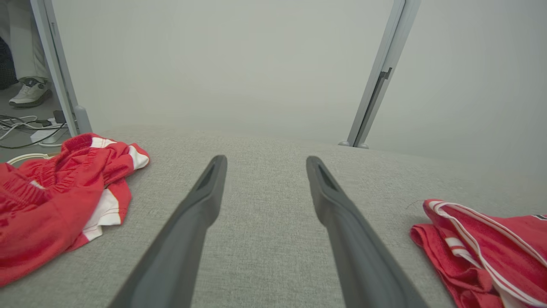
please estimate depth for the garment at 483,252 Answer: Around 194 mm.
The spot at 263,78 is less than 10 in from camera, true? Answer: No.
